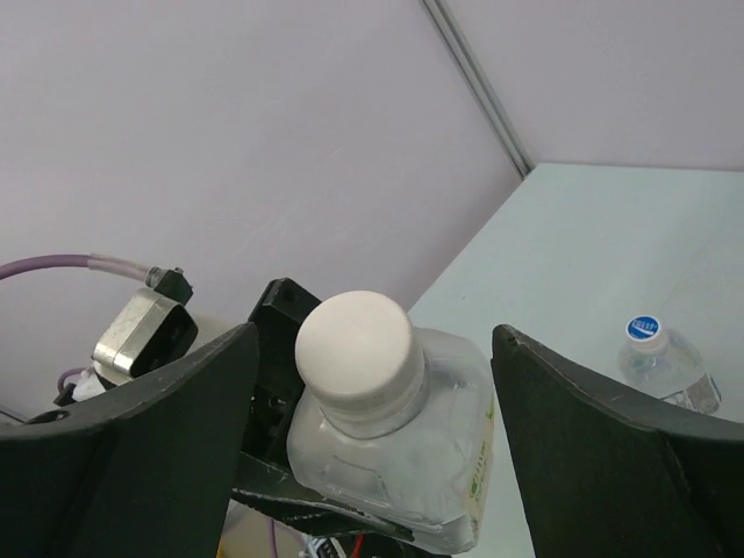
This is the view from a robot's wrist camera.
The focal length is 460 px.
Q1. If the image is read out row by row starting from the top, is the bottle at (391, 436) reached before the white cap at (357, 349)?
(a) no (b) yes
A1. a

Q2. Reading the photo row by row from the bottom, which of the white cap at (357, 349) or the bottle at (391, 436) would you reach first?
(a) the bottle (b) the white cap
A2. a

